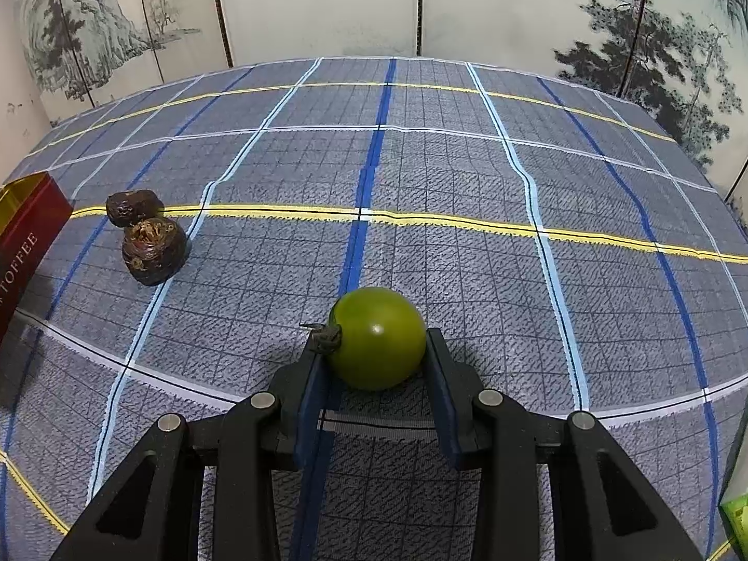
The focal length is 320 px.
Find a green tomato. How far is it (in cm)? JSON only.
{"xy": [380, 351], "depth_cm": 9.7}
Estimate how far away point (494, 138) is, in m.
0.233
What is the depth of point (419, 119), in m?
0.252
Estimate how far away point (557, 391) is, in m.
0.109
